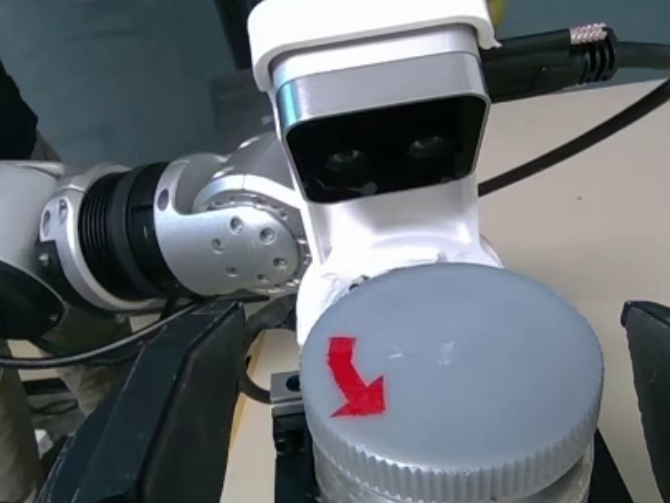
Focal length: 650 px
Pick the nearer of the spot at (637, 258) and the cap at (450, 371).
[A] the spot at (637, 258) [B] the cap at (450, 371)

B

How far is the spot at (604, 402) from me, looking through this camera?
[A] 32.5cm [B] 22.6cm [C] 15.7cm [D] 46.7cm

A

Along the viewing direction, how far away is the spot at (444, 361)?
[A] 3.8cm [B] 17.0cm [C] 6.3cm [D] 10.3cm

D

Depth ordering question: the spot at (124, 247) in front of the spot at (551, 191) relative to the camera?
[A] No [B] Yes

B

